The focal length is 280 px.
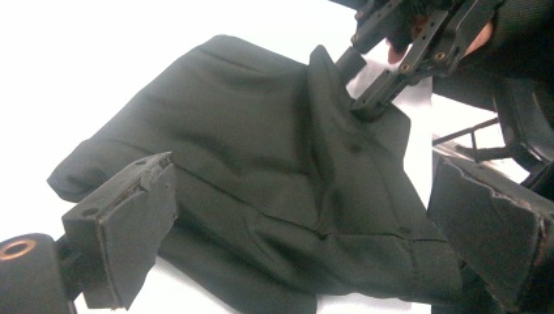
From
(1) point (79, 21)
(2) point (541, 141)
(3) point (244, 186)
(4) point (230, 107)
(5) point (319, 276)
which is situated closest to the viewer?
(5) point (319, 276)

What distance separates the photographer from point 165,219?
88 mm

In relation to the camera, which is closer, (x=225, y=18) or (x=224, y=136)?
(x=224, y=136)

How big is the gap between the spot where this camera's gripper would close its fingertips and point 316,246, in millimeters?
64

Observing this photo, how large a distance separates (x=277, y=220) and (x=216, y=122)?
3.31 inches

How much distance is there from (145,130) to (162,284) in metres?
0.100

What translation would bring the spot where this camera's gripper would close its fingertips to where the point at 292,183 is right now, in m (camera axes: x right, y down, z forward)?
(0.000, 0.010, 0.077)

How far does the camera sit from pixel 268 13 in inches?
12.91

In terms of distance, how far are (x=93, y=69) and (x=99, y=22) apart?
69 millimetres

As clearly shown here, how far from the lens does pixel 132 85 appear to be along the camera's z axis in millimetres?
216

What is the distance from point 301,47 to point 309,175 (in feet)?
0.532

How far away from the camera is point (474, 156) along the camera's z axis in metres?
1.025

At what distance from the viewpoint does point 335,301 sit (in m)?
0.149

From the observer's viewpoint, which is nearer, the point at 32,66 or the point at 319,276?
the point at 319,276

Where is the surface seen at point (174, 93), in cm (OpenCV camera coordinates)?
(-7.5, -4.7, 20.8)

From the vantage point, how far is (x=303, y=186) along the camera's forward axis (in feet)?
0.625

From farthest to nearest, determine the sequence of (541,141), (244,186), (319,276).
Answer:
(541,141) > (244,186) > (319,276)

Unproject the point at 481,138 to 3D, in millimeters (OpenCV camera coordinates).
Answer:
(796, -75, 1097)

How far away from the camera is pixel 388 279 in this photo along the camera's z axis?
148mm

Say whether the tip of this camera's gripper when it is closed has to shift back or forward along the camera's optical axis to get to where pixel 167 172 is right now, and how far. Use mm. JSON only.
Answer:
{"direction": "back", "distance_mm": 23}

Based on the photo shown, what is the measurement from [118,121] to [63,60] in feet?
0.274

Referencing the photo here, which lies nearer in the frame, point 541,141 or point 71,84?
point 71,84

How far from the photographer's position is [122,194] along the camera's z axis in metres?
0.070

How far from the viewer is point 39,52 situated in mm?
218

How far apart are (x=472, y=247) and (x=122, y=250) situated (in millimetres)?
88

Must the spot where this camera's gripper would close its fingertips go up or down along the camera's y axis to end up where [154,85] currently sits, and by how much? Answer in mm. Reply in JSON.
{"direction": "up", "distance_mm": 61}

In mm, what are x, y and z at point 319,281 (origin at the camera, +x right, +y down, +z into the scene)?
(23, 67, 151)
